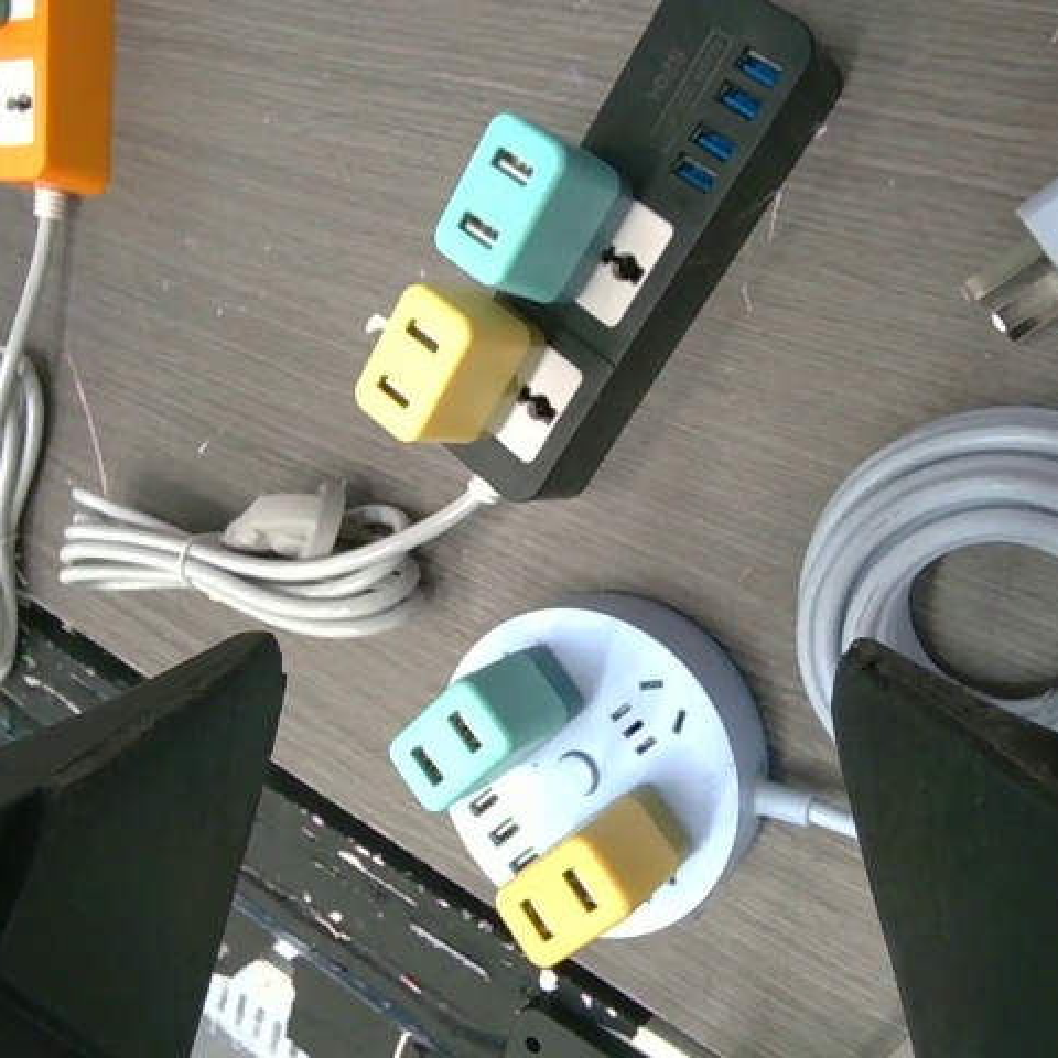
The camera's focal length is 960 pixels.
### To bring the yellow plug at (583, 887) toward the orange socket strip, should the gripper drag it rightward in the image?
no

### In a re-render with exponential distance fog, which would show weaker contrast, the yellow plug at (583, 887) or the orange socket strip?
the orange socket strip

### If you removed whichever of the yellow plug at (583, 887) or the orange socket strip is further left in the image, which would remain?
the yellow plug

